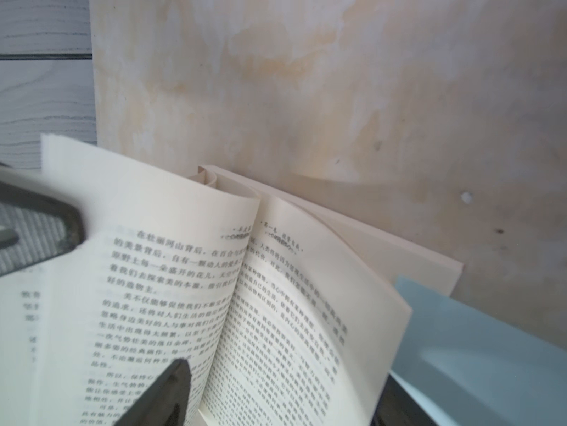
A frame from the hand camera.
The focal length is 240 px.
Is the pale blue paper sticky note at pixel (489,351) leftward or rightward of the gripper?
Right.

Please report the up or down distance, in the wrist camera image, between the gripper's pointing line and the pale blue paper sticky note at pixel (489,351). Measure in cm.
1.3 centimeters up.

Can you tell how far the pale blue paper sticky note at pixel (489,351) is from the camera (cm)?
Roughly 8.3 centimeters.

